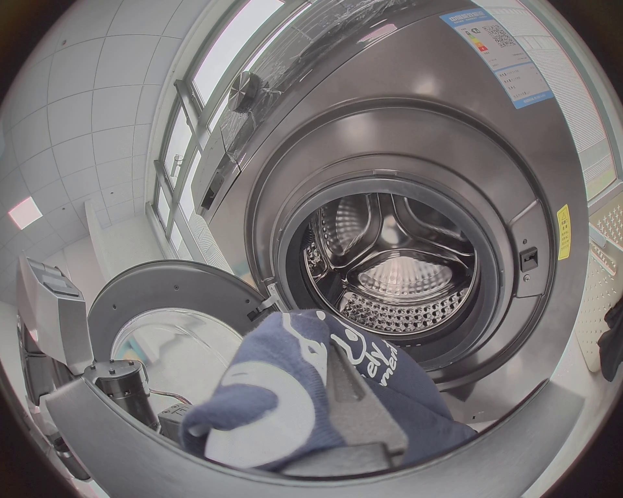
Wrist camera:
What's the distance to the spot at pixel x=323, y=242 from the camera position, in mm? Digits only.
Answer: 584
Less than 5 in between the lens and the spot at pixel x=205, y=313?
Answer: no
